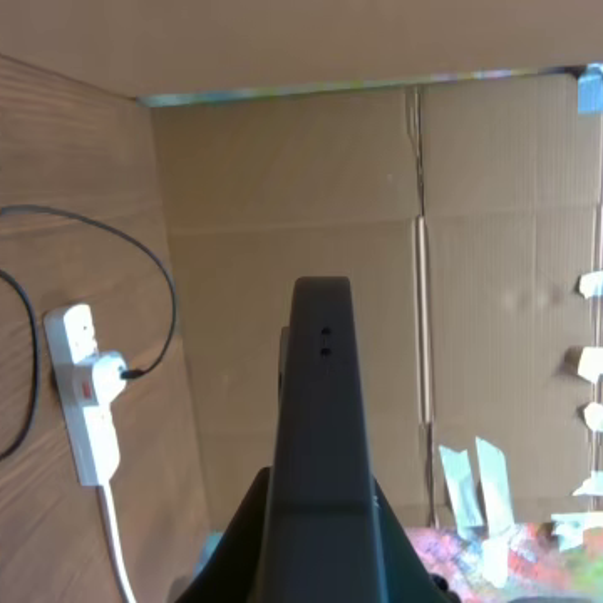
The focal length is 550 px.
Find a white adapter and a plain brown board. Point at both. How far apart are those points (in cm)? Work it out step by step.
White adapter: at (91, 382), depth ≈ 56.7 cm
Plain brown board: at (143, 47), depth ≈ 54.7 cm
Gap in the image plane ≈ 34.7 cm
Depth gap = 56.7 − 54.7 = 2.0 cm
Total distance = √(gap in the image plane² + depth gap²) = √(34.7² + 2.0²) = 34.8 cm
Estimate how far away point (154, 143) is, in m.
0.91
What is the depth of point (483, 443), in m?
1.01
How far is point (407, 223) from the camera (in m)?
0.92
